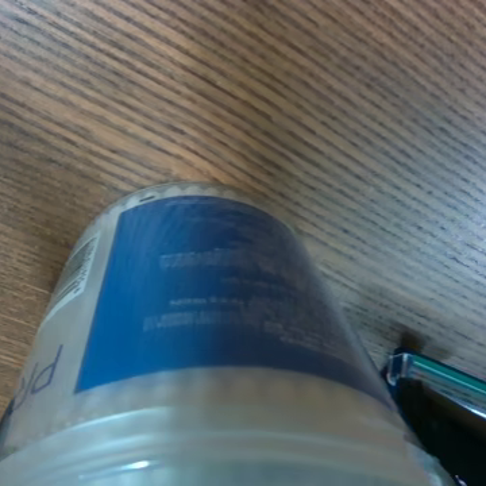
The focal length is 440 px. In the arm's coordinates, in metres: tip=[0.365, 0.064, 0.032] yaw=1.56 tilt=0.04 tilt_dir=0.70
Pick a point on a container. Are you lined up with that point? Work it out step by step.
Container: at (200, 382)
Going straight down, the gripper lands at: (181, 284)
Gap right in the picture ≈ 0.002 m
Gap up in the picture ≈ 0.029 m (as if seen from straight overhead; perspective puts the point's pixel below the landing spot)
Picture right, in the arm's axes = (cos(yaw), sin(yaw)) = (cos(1.56), sin(1.56)) = (0.011, 1.000)
Picture up, in the arm's axes = (-sin(yaw), cos(yaw)) = (-1.000, 0.011)
Move = gap right * picture right + gap up * picture up = 0.002 * (0.011, 1.000) + 0.029 * (-1.000, 0.011) = (-0.029, 0.002) m
Goal = tip + move = (0.365, 0.064) + (-0.029, 0.002) = (0.336, 0.066) m
Distance to move = sqrt((-0.029)^2 + 0.002^2) = 0.029 m
Lined up (within 0.02 m)? 0.029 >= 0.02, so no
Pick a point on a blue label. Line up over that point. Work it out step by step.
Blue label: at (215, 297)
Going straight down, the gripper lands at: (181, 284)
Gap right in the picture ≈ 0.005 m
Gap up in the picture ≈ 0.030 m (as if seen from straight overhead; perspective puts the point's pixel below the landing spot)
Picture right, in the arm's axes = (cos(yaw), sin(yaw)) = (cos(1.56), sin(1.56)) = (0.011, 1.000)
Picture up, in the arm's axes = (-sin(yaw), cos(yaw)) = (-1.000, 0.011)
Move = gap right * picture right + gap up * picture up = 0.005 * (0.011, 1.000) + 0.030 * (-1.000, 0.011) = (-0.030, 0.005) m
Goal = tip + move = (0.365, 0.064) + (-0.030, 0.005) = (0.335, 0.069) m
Distance to move = sqrt((-0.030)^2 + 0.005^2) = 0.030 m
Lined up before moving (within 0.02 m)? 0.030 >= 0.02, so no
